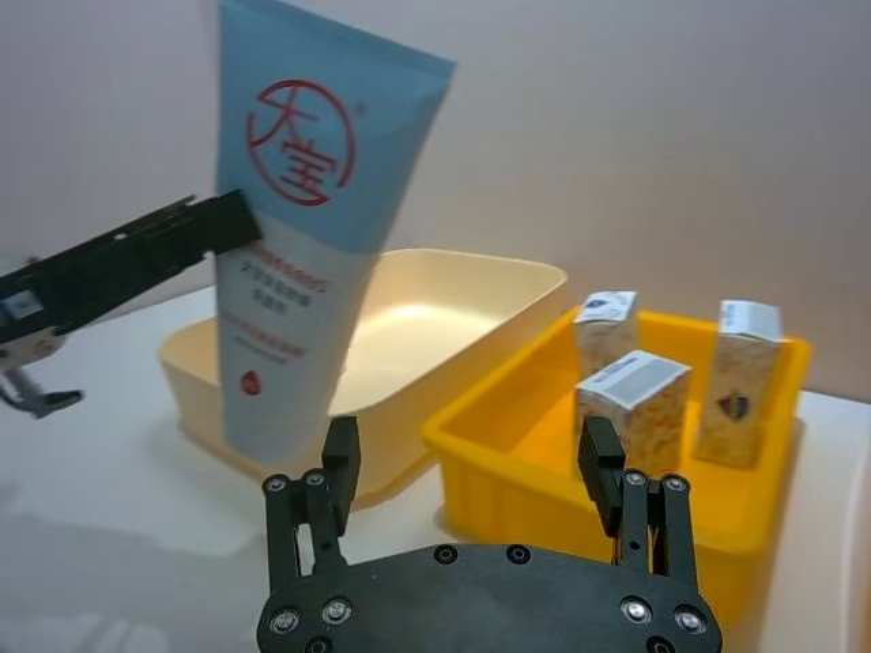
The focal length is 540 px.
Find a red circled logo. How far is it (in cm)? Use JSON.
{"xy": [304, 166], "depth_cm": 17.4}
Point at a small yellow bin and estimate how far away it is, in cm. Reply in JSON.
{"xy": [512, 506], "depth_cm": 29.0}
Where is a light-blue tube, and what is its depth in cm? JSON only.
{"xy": [331, 105], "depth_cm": 16.2}
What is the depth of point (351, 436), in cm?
15.9
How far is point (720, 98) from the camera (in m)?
0.419
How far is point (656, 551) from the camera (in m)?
0.136
